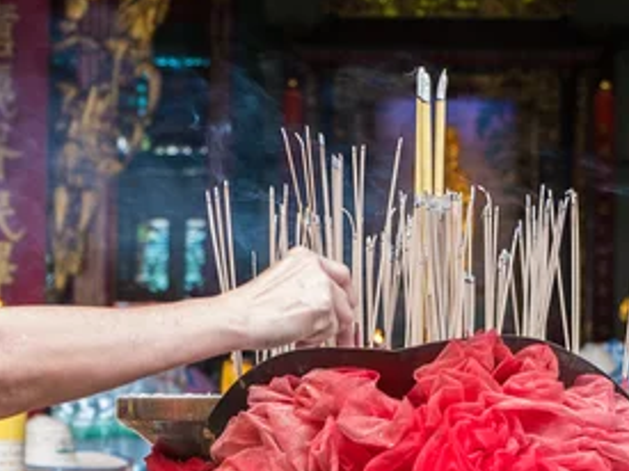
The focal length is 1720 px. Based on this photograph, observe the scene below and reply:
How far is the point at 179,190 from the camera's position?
296 inches

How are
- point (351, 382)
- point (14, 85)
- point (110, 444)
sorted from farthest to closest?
1. point (14, 85)
2. point (110, 444)
3. point (351, 382)

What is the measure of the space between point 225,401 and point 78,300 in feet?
14.0

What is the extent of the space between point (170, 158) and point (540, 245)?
6.12m

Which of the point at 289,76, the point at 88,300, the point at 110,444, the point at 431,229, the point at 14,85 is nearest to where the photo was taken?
the point at 431,229

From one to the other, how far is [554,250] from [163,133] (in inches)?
224

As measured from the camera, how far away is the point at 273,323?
0.92 meters

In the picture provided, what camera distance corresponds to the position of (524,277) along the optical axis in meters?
1.17

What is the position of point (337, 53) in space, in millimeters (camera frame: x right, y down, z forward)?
(90, -704, 6711)

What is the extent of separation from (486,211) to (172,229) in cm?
614

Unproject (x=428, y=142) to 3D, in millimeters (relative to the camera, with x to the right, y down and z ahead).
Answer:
(70, -57, 1056)

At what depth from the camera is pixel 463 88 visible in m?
6.84

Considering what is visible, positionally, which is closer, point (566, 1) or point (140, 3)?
point (140, 3)

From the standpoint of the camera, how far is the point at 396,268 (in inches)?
47.8

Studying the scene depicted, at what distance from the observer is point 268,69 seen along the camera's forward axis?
6.75 meters

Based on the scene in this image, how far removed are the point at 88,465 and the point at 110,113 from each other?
6.45 feet

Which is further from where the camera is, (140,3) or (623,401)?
(140,3)

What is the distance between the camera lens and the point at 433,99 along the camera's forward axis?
1093mm

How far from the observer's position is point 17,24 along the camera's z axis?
4.33m

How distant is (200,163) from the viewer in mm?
7142

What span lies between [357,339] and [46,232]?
3.32 meters

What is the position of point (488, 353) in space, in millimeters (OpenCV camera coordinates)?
(85, 58, 843)
